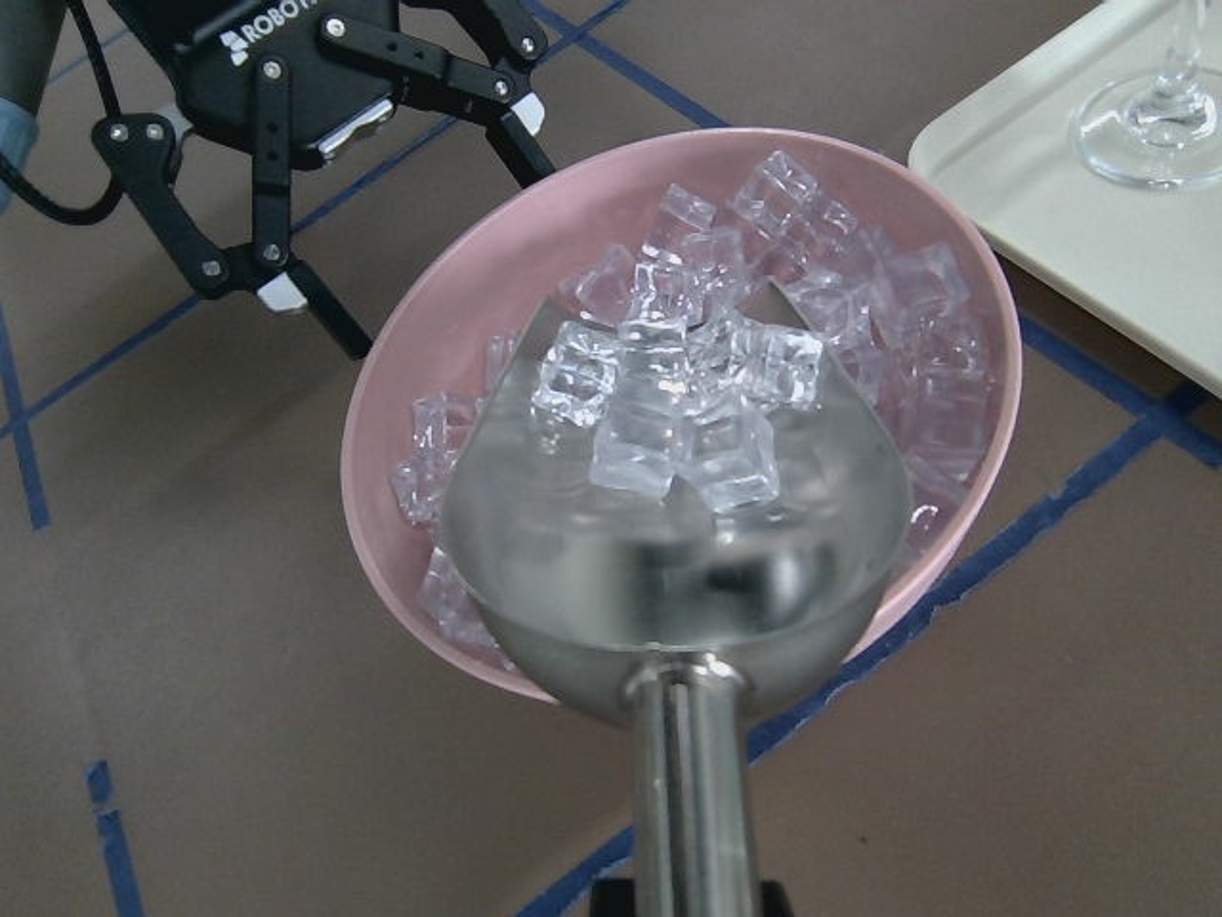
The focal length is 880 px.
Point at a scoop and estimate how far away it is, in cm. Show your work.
Position in the image: (673, 619)
Opposite edges: (442, 521), (830, 672)
Size in pixels = √((830 − 442)² + (672 − 521)²) = 416 px
Actual size ≈ 8.0 cm
Depth = focal length × actual size / size in pixels = 880 × 8.0 / 416 = 16.9 cm
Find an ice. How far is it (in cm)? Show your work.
Position in the image: (684, 214)
Opposite edges: (661, 261), (694, 194)
Size in pixels = √((694 − 661)² + (261 − 194)²) = 75 px
Actual size ≈ 2.6 cm
Depth = focal length × actual size / size in pixels = 880 × 2.6 / 75 = 30.5 cm
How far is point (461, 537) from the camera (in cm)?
17.5
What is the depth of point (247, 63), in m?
0.303
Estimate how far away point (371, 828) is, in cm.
31.3
